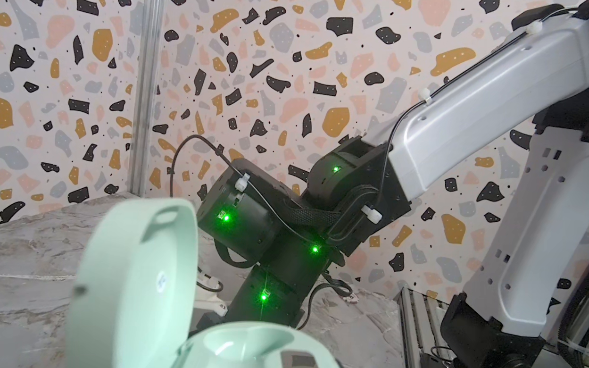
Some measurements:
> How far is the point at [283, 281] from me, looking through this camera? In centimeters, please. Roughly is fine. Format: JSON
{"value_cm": 28}
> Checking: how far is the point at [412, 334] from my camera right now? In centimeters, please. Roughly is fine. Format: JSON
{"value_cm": 57}
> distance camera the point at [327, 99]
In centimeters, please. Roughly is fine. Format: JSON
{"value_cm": 73}
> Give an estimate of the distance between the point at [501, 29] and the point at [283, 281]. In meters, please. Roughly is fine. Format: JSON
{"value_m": 0.63}
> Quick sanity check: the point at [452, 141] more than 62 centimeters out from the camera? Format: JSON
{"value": false}
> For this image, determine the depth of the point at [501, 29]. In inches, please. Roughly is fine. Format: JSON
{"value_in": 25}
